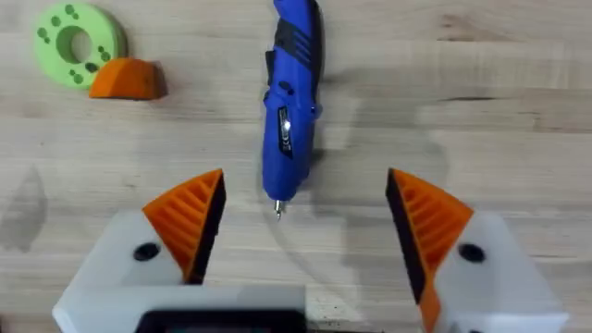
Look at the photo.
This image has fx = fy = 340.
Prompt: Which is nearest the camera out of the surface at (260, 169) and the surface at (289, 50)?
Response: The surface at (289, 50).

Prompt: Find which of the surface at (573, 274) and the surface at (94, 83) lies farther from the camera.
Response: The surface at (573, 274).

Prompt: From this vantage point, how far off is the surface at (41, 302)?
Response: Approx. 16.5 in.

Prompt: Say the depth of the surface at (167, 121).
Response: Approx. 14.8 in.

